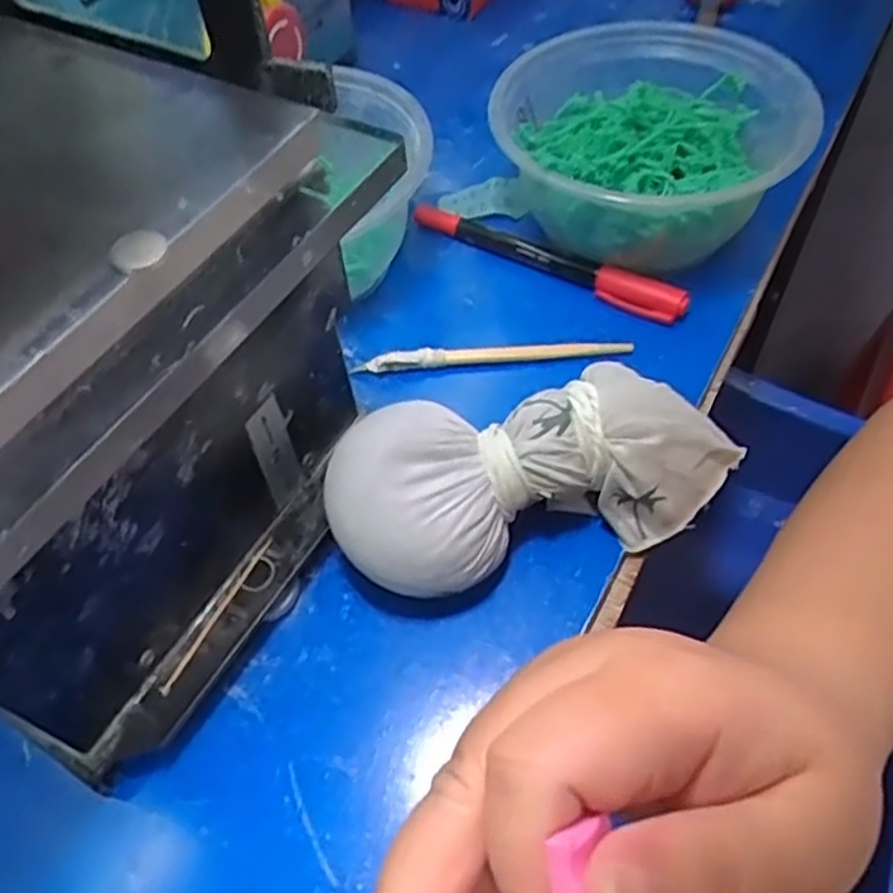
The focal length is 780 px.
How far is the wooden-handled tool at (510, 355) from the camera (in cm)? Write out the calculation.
Edges: (360, 364), (631, 343)
Actual span across the line of sight ≈ 11.6 cm
Apparent span = √((631 − 360)² + (364 − 343)²) = 272 px
Depth = focal length × actual span / apparent span = 780 × 11.6 / 272 = 33.3 cm
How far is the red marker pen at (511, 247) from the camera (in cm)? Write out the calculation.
Edges: (415, 219), (686, 311)
Actual span across the line of sight ≈ 13.3 cm
Apparent span = √((686 − 415)² + (311 − 219)²) = 286 px
Depth = focal length × actual span / apparent span = 780 × 13.3 / 286 = 36.3 cm
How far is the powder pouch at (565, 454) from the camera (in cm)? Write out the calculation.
Edges: (336, 542), (746, 451)
Actual span across the line of sight ≈ 14.7 cm
Apparent span = √((746 − 336)² + (542 − 451)²) = 420 px
Depth = focal length × actual span / apparent span = 780 × 14.7 / 420 = 27.3 cm
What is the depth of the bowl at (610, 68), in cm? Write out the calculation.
Edges: (488, 126), (823, 126)
Actual span across the line of sight ≈ 15.4 cm
Apparent span = 823 − 488 = 335 px
Depth = focal length × actual span / apparent span = 780 × 15.4 / 335 = 35.9 cm
